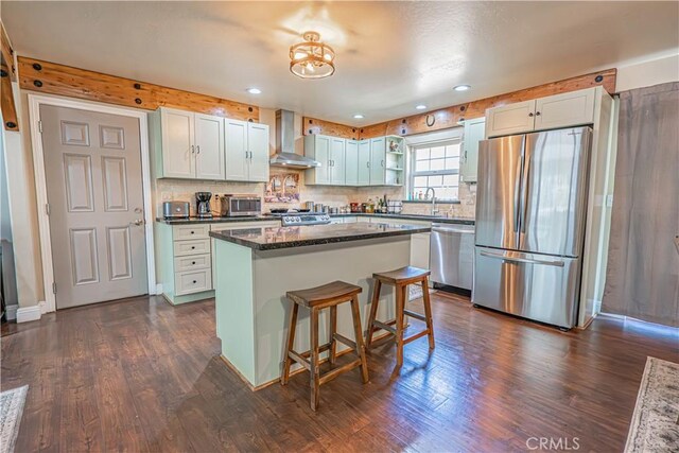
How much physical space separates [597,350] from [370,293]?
6.20 ft

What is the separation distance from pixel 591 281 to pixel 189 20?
4.33 meters

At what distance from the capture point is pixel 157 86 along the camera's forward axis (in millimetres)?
3771

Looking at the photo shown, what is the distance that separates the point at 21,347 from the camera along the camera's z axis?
98.7 inches

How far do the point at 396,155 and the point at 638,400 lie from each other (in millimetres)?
4280

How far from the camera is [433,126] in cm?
487

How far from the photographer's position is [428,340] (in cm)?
267

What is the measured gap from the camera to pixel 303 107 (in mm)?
4770

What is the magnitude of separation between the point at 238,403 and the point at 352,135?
5.11 metres

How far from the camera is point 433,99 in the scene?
426cm

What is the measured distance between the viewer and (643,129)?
9.75 feet

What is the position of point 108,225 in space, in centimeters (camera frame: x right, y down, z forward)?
(-261, -1, 355)

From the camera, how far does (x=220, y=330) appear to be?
2.40 m

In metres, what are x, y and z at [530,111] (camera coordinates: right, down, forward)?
(1.90, -1.14, 3.12)

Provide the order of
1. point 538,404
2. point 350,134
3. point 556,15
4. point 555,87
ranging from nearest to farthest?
1. point 538,404
2. point 556,15
3. point 555,87
4. point 350,134

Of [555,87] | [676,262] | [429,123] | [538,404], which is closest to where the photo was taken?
[538,404]

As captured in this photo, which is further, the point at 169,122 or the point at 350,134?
the point at 350,134

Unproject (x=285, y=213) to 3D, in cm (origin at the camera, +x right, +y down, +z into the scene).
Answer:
(-80, -19, 469)

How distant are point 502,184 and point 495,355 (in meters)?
1.72

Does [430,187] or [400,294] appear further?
[430,187]

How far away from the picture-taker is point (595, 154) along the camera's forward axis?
112 inches

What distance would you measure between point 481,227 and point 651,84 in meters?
1.99

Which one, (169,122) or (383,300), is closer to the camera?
(383,300)
